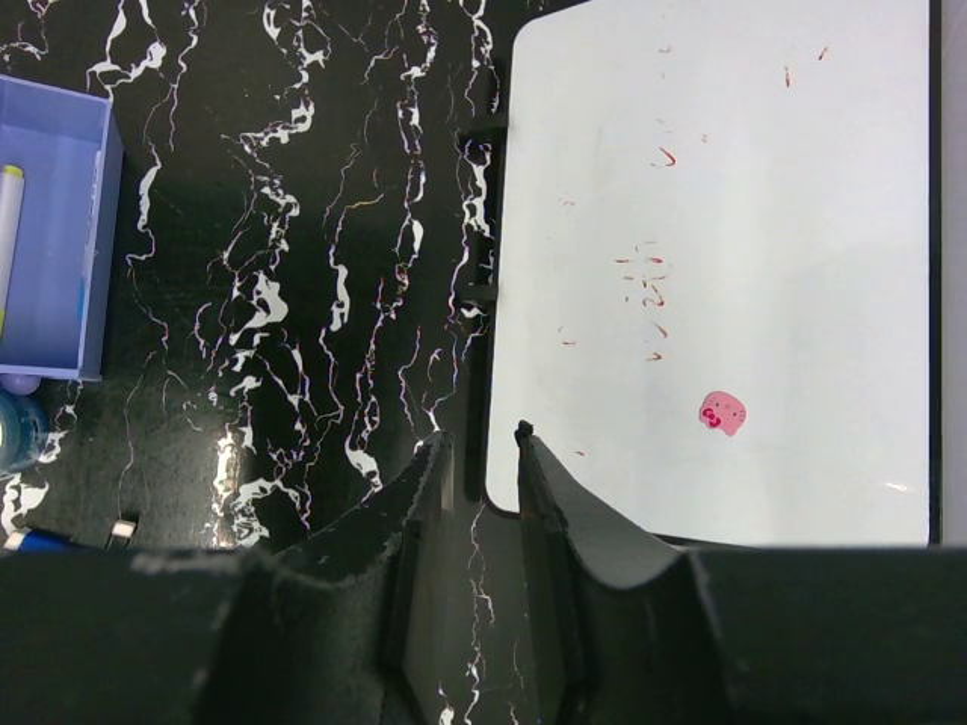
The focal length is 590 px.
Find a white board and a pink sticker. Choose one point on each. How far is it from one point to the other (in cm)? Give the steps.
White board: at (783, 222), depth ≈ 37.8 cm
Pink sticker: at (722, 411), depth ≈ 38.6 cm
Difference in the image plane ≈ 12.7 cm
Depth difference = 38.6 − 37.8 = 0.8 cm
Distance = √(difference in the image plane² + depth difference²) = √(12.7² + 0.8²) = 12.7 cm
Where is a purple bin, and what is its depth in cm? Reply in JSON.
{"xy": [58, 135], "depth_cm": 39.4}
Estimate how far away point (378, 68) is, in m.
0.487
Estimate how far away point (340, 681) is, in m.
0.059
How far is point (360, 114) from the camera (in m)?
0.479
